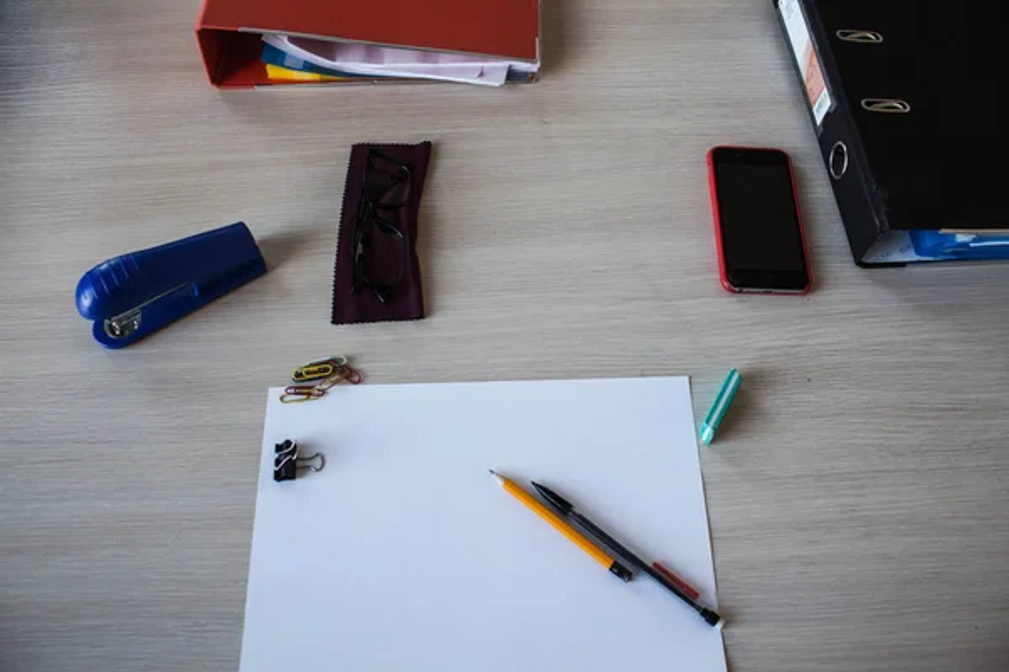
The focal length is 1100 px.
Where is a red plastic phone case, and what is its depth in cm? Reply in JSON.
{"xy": [718, 220], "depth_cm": 84.7}
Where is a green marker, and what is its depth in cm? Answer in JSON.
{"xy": [720, 405], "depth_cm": 77.1}
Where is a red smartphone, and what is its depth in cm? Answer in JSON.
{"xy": [757, 222], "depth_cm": 84.7}
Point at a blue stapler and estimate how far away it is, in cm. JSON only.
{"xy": [165, 283], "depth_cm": 78.2}
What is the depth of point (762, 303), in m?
0.827
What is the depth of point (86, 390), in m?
0.791
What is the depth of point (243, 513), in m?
0.756
